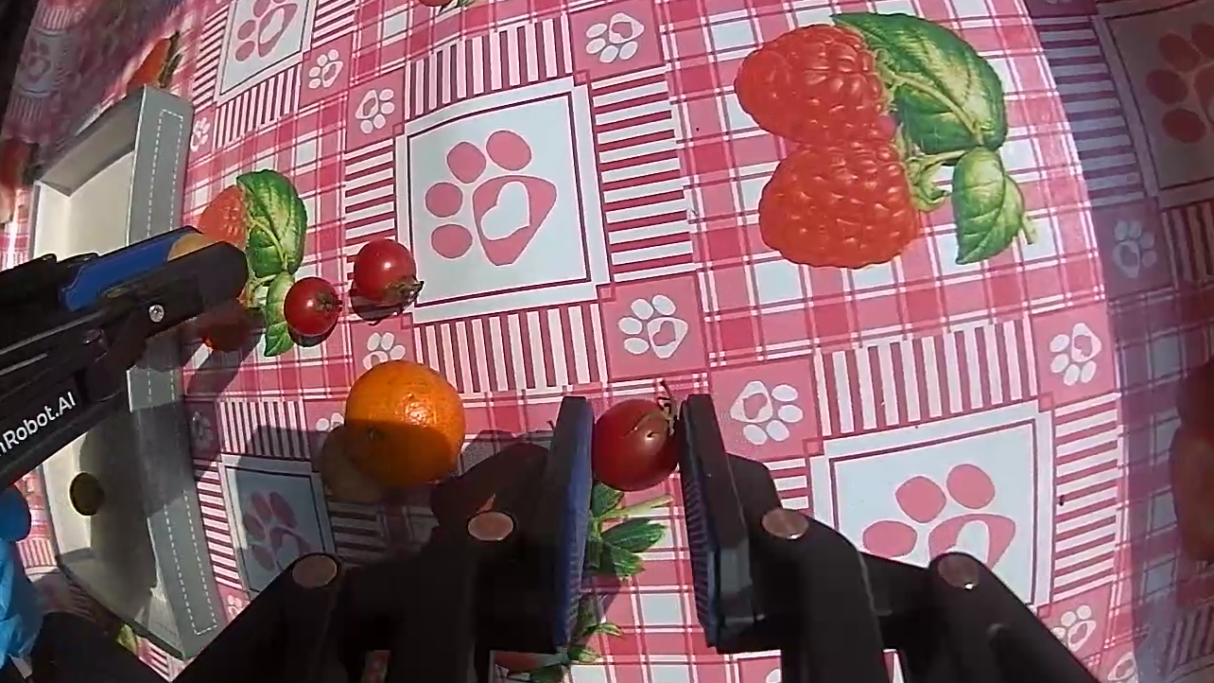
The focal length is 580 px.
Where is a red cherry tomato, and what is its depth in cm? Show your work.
Pixel: (633, 441)
Edges: (634, 399), (634, 491)
Span in pixels = 491 - 399 = 92 px
Real span ≈ 1.9 cm
Depth = focal length * real span / span in pixels = 580 * 1.9 / 92 = 12.0 cm
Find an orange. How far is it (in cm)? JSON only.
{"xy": [406, 423], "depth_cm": 15.6}
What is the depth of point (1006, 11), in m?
0.15
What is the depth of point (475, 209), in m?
0.19
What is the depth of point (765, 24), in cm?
17.2
